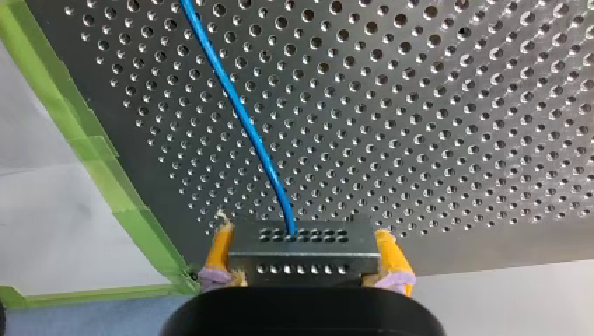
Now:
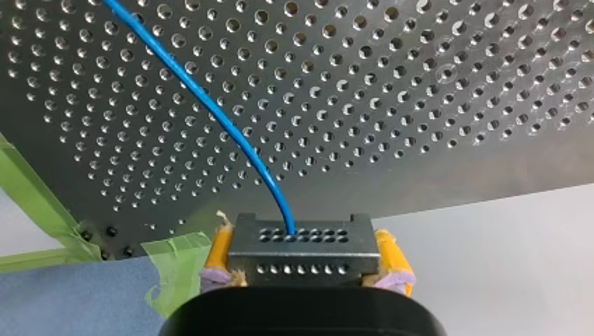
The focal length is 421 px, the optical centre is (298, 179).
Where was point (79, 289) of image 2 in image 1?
[166, 311]
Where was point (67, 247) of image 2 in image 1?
[174, 283]
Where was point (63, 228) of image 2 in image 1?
[174, 269]
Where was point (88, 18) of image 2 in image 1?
[229, 125]
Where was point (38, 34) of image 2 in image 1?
[187, 133]
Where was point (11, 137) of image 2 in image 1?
[148, 202]
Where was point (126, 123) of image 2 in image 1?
[243, 195]
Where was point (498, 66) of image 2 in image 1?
[556, 167]
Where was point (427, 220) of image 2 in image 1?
[486, 275]
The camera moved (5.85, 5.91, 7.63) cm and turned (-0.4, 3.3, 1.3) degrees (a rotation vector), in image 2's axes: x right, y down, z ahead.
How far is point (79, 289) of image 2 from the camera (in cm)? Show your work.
Same point in image 1: (166, 311)
Lens distortion: small
Corrected for the turn = (166, 311) rotated by (0.4, -3.3, -1.3) degrees = (142, 314)
Disparity in x = 142 - 79 = 63 px
Pixels from centre = 142 - 298 = -156 px
Depth = (focal length * move right - pixels from centre * move ahead) / disparity = (421 * 5.85 - (-156) * 7.63) / 63 = (2462.85 - (-1190.28)) / 63 = 3653.13 / 63 = 58.0 cm
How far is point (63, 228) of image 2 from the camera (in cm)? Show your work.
Same point in image 1: (174, 269)
Lens distortion: small
Corrected for the turn = (174, 269) rotated by (0.4, -3.3, -1.3) degrees = (149, 271)
Disparity in x = 149 - 63 = 86 px
Pixels from centre = 149 - 298 = -149 px
Depth = (focal length * move right - pixels from centre * move ahead) / disparity = (421 * 5.85 - (-149) * 7.63) / 86 = (2462.85 - (-1136.87)) / 86 = 3599.72 / 86 = 41.9 cm
